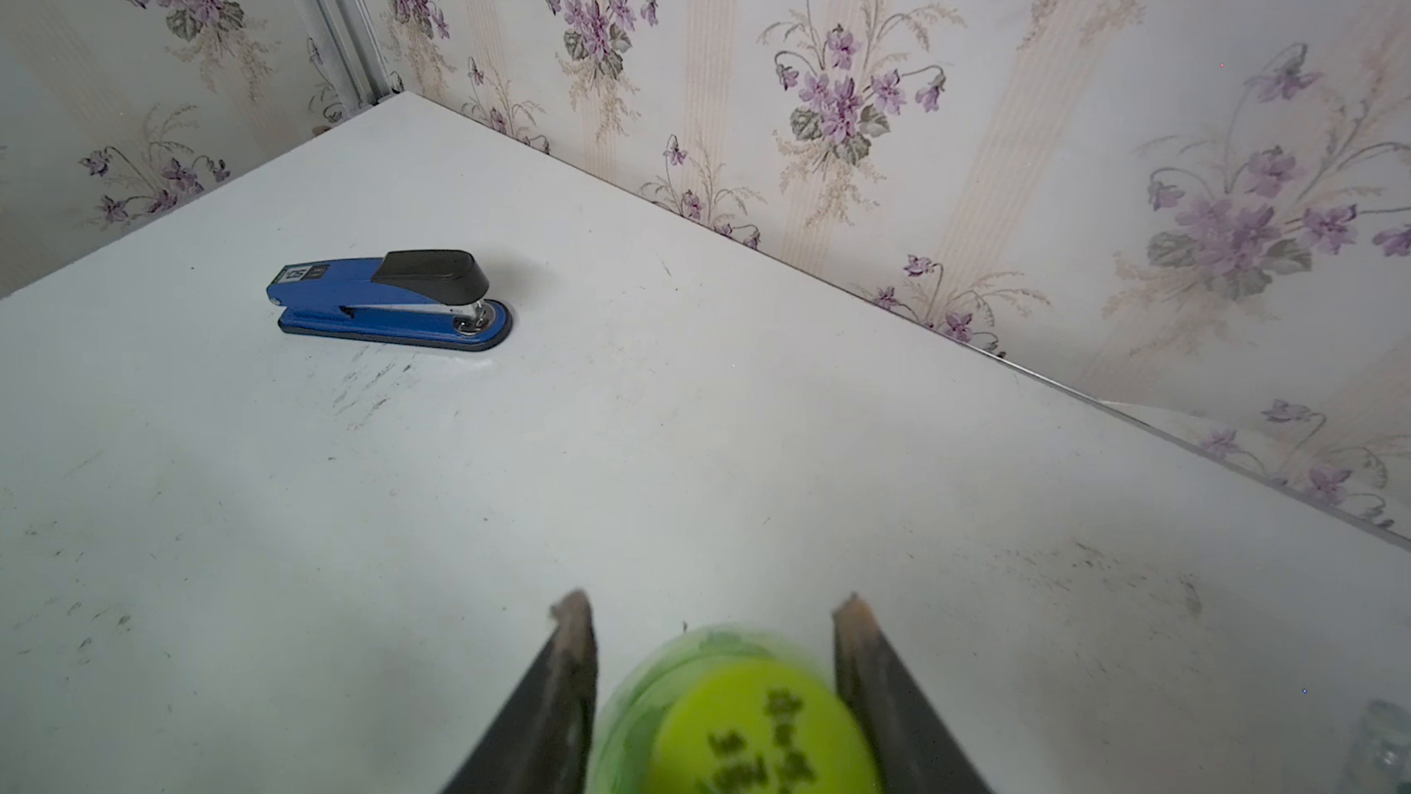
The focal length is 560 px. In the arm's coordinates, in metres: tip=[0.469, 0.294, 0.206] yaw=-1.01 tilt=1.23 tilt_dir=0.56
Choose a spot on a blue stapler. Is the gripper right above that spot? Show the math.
Blue stapler: pixel (389, 298)
Where the gripper would land: (697, 784)
Offset right in the image ≈ -0.206 m
Offset up in the image ≈ 0.224 m
Image right, in the arm's axes = (cos(yaw), sin(yaw)) = (cos(-1.01), sin(-1.01)) = (0.532, -0.847)
Image up, in the arm's axes = (-sin(yaw), cos(yaw)) = (0.847, 0.532)
Move = offset right × image right + offset up × image up = -0.206 × (0.532, -0.847) + 0.224 × (0.847, 0.532) = (0.080, 0.294) m
Goal = tip + move = (0.469, 0.294) + (0.080, 0.294) = (0.549, 0.588) m
Length of the move = √(0.080² + 0.294²) = 0.305 m
Lined up (within 0.02 m)? 0.305 ≥ 0.02, so no
